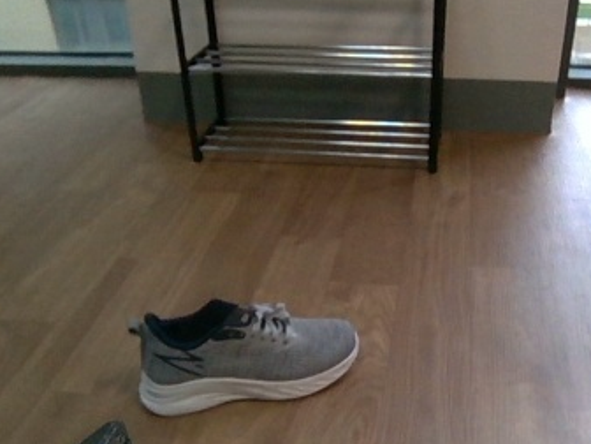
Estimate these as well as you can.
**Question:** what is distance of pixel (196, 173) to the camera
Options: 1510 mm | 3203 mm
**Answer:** 1510 mm

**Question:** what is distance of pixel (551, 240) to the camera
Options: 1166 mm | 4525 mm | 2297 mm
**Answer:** 1166 mm

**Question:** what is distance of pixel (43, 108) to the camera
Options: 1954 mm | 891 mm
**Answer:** 1954 mm

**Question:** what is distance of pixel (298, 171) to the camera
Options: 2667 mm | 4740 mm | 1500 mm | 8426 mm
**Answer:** 1500 mm

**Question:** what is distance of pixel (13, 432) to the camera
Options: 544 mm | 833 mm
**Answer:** 833 mm

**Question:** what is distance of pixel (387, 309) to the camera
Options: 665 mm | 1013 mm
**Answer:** 1013 mm

